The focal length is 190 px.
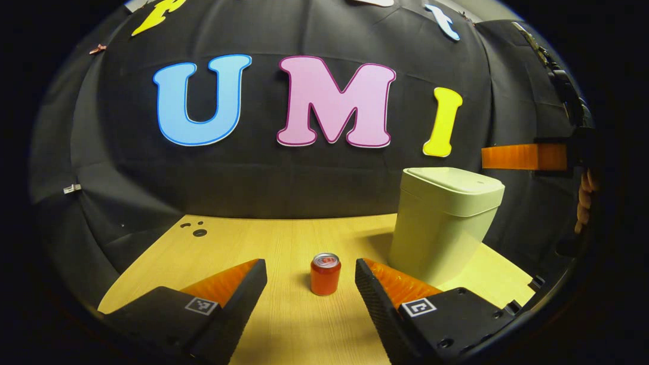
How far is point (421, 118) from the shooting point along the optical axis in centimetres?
56.4

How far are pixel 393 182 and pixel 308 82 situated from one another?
486 millimetres

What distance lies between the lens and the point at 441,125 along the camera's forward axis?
0.58 meters

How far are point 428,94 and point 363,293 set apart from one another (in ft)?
2.25

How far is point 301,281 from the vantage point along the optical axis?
40.2 cm

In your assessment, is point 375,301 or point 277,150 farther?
point 277,150

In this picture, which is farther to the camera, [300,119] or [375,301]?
[300,119]

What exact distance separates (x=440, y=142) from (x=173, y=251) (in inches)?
39.29

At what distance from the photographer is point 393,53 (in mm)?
474

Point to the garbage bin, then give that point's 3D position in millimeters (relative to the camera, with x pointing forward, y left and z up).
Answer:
(442, 227), at (275, -204, -89)

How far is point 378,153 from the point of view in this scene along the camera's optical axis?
24.06 inches

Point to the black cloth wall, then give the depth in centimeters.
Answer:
[297,178], 60.9 centimeters

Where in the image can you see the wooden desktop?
(285, 339)

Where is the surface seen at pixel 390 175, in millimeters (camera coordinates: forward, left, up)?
(661, -238, 28)

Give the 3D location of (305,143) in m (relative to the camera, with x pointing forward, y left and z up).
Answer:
(0.555, 0.054, 0.133)

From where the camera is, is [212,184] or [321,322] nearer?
[321,322]

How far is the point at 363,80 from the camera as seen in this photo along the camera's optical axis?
0.49m

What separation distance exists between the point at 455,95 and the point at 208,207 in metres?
1.05

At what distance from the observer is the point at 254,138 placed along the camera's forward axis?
0.52 meters

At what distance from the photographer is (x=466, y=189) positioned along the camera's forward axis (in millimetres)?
236
